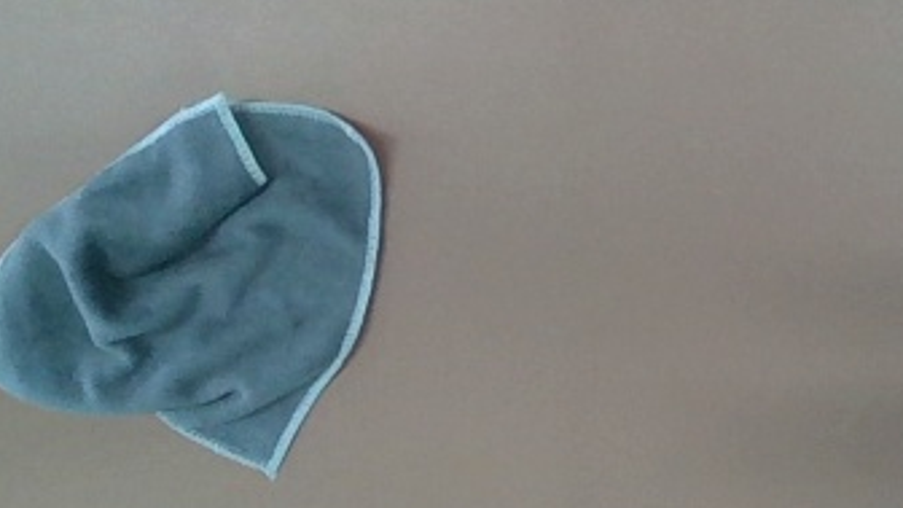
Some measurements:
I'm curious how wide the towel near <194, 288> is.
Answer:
About 0.183 m.
